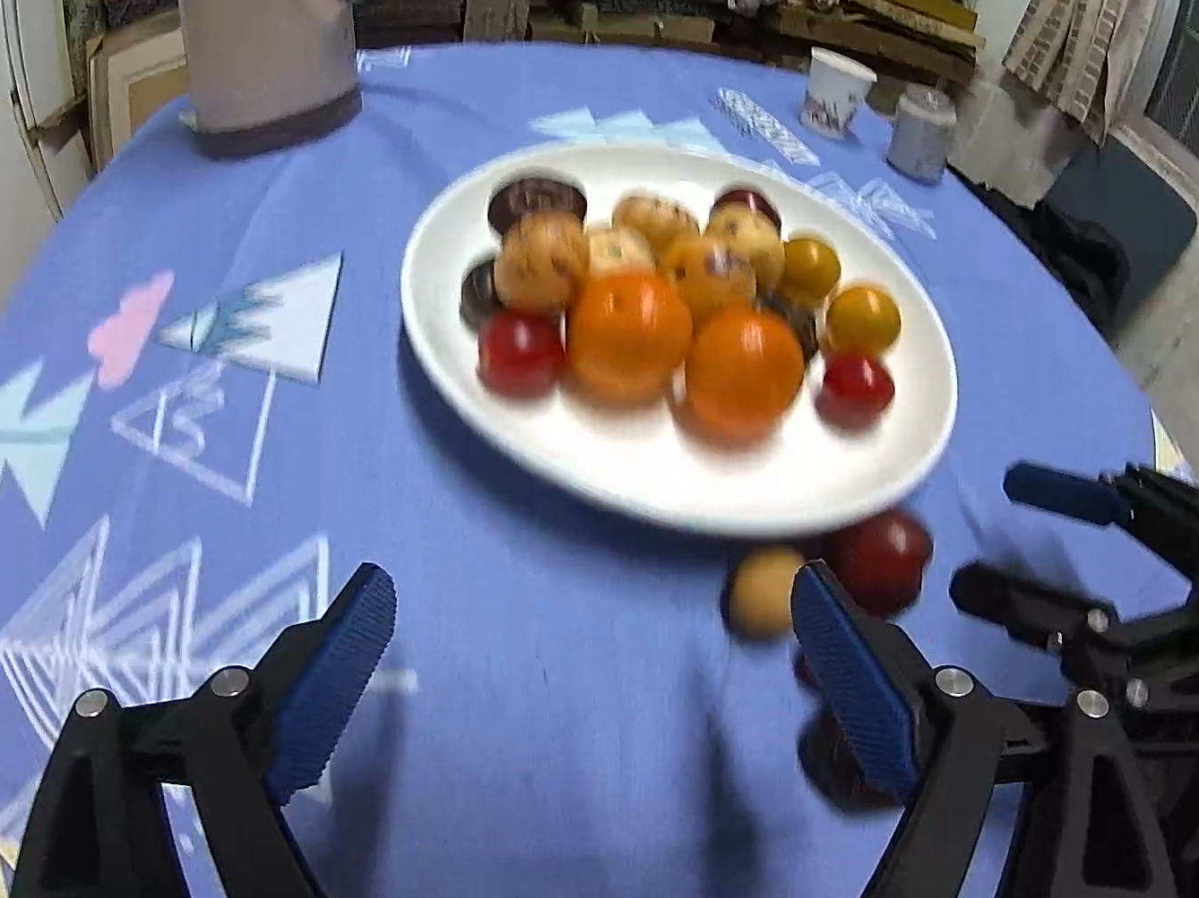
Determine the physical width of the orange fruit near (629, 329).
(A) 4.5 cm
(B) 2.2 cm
A
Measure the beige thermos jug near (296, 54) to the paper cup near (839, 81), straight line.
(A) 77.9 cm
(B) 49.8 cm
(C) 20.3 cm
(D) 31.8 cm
B
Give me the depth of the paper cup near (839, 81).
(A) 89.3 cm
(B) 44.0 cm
B
